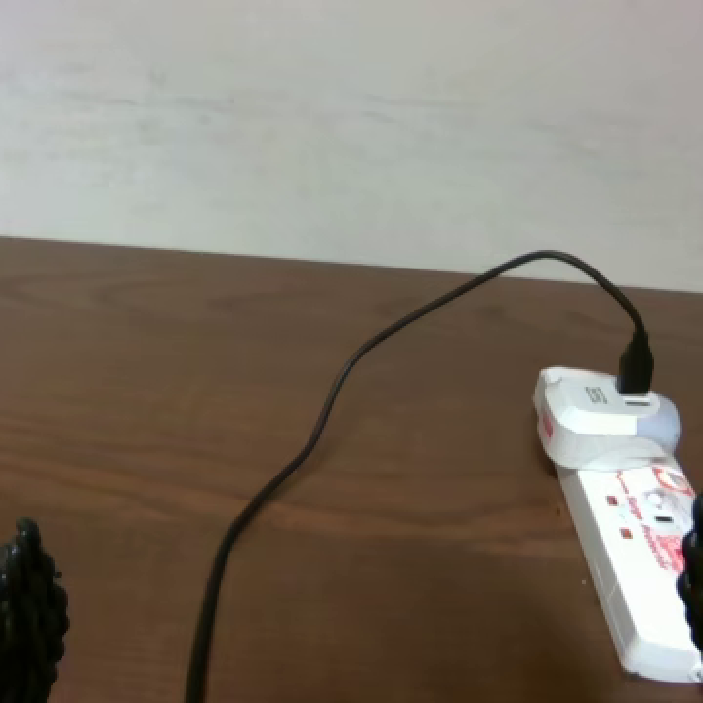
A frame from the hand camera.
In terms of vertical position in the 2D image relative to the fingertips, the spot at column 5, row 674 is further down.
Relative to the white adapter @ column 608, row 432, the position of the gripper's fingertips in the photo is lower.
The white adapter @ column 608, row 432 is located 26.5 cm from the end effector's fingertips.
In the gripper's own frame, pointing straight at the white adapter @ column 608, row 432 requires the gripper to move down.
